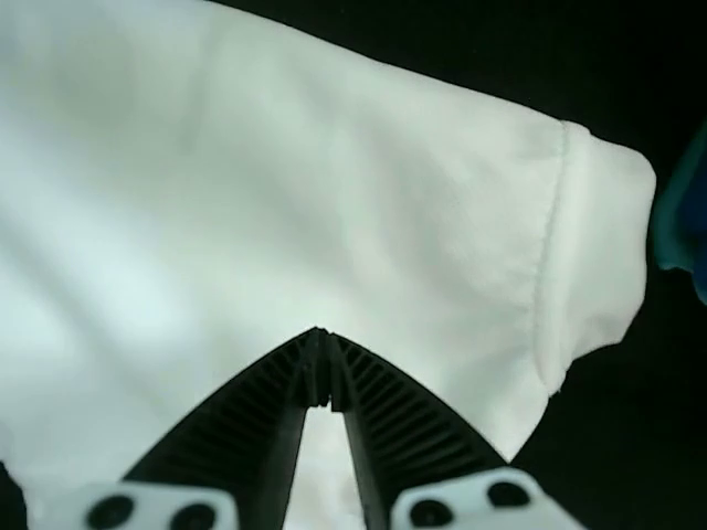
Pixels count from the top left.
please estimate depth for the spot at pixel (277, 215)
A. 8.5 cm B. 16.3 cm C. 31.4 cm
B

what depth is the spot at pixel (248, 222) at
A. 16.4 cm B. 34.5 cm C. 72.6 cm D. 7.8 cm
A

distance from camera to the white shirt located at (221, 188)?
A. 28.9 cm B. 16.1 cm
B

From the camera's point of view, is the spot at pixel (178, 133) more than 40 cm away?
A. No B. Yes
A

